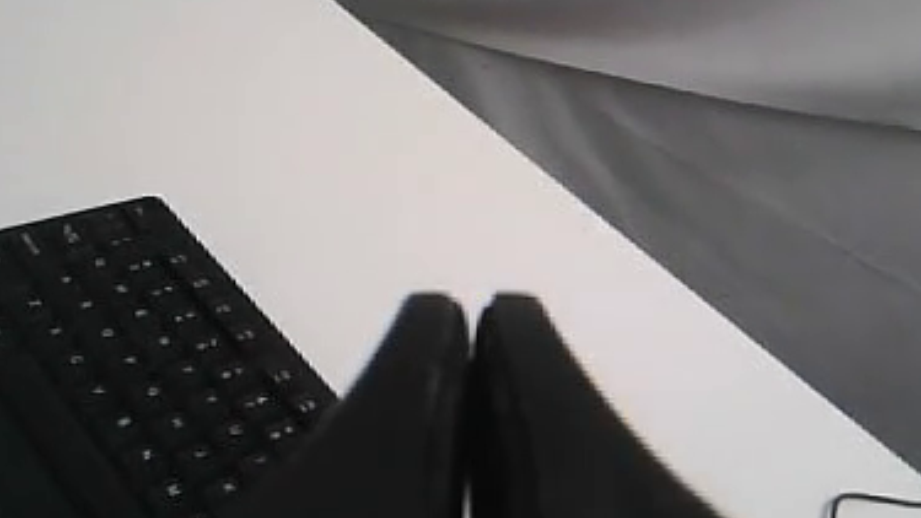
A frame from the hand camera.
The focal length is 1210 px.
[INFO] the keyboard at (116, 398) depth (from camera): 49.1 cm.
[INFO] sideways alignment to the keyboard at (116, 398): Left by 13.5 cm.
